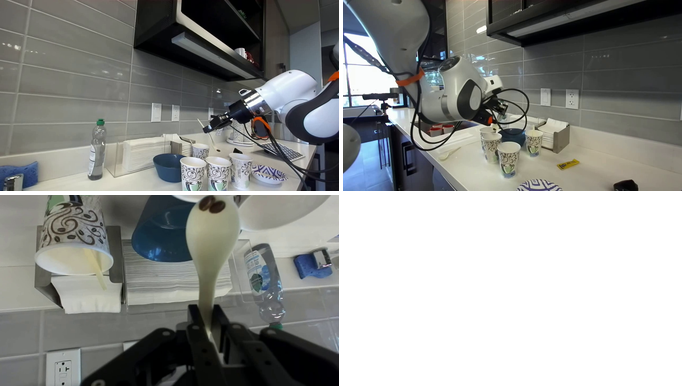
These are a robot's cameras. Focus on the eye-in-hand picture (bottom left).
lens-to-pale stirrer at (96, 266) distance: 28.7 centimeters
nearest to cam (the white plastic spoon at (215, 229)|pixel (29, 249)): the white plastic spoon at (215, 229)
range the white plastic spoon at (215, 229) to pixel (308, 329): 61.5 centimeters
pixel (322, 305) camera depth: 65.1 centimeters
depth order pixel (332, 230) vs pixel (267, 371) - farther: pixel (332, 230)
